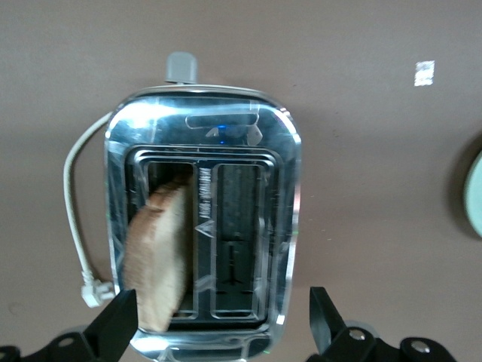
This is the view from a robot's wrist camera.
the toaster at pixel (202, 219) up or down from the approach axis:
up
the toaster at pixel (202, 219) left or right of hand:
left
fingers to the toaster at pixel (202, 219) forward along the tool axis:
7.0 centimeters
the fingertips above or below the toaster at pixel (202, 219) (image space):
below
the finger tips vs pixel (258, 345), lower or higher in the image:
higher
